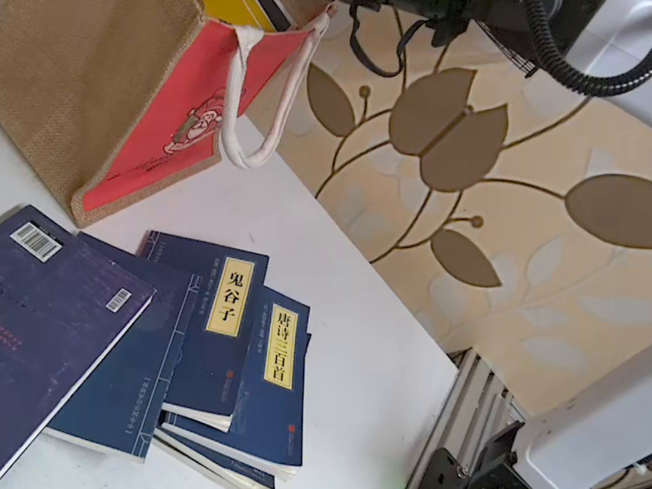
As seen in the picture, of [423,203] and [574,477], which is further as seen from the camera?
[423,203]

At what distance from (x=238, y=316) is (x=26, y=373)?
19.7 cm

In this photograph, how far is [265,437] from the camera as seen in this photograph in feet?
1.550

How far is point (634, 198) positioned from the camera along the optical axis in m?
0.715

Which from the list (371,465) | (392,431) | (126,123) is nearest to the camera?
(126,123)

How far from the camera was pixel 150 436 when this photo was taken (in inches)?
15.70

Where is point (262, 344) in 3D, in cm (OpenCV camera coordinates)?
(-6.6, 9.4, 53.5)

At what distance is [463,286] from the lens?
2.744ft

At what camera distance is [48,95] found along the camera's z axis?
0.487m

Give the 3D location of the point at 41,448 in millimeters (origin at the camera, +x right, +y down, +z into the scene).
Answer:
(-217, 146, 377)

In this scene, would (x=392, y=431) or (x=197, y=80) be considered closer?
(x=197, y=80)

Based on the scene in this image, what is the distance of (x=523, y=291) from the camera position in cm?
80.3

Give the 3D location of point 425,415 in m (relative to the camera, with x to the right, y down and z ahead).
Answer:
(0.117, 0.201, 0.697)

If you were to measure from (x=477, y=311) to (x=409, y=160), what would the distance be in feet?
0.749

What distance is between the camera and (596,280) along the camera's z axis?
0.761 metres

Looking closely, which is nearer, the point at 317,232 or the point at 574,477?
the point at 574,477

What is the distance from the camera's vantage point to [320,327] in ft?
2.168

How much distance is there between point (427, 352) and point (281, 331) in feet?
0.939

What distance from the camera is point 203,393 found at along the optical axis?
0.443m

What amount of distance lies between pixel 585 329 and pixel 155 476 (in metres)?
0.599

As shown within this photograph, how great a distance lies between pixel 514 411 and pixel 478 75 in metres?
0.443

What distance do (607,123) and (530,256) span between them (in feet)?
0.570

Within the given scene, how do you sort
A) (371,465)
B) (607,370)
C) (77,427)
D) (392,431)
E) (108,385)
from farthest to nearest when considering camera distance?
(607,370), (392,431), (371,465), (108,385), (77,427)
